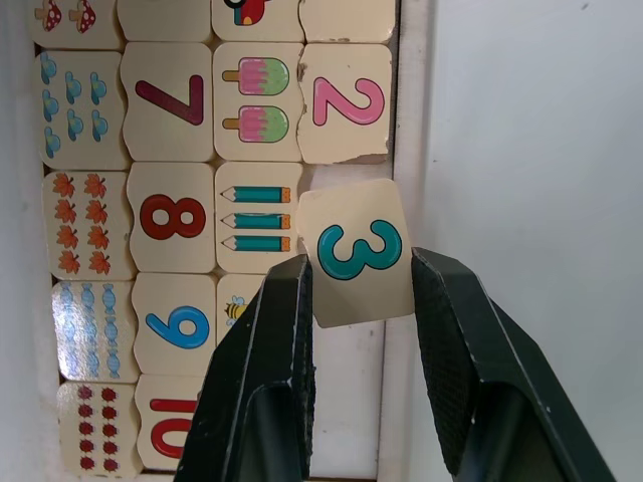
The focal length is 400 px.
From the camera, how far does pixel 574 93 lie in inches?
4.49

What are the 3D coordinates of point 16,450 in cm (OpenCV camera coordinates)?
(-11.2, 7.8, 14.4)

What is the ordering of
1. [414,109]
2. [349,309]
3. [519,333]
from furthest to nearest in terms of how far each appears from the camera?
[414,109] > [349,309] > [519,333]

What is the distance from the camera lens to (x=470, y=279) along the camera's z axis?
0.252ft

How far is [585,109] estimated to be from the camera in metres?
0.115

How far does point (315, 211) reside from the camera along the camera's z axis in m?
0.099

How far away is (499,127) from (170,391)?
0.445 ft

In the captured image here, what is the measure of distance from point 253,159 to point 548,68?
0.298ft

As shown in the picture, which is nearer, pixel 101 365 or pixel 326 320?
pixel 326 320

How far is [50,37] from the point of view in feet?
0.384

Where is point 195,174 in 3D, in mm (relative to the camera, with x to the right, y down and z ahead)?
(-38, -20, 121)

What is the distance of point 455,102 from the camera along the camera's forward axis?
0.116 meters

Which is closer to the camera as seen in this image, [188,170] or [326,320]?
[326,320]

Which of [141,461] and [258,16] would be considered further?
[141,461]

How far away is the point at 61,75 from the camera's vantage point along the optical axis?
118 mm

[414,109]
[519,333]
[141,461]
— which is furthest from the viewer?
[141,461]

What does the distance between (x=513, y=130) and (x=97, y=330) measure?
14.8 cm

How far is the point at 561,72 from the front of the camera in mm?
113

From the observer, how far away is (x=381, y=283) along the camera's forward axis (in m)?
0.095

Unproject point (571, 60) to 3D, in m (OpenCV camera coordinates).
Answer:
(0.073, -0.052, 0.113)

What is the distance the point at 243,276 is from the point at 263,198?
2.6cm

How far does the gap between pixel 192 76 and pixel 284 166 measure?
0.038 m

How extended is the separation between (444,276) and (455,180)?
51 mm
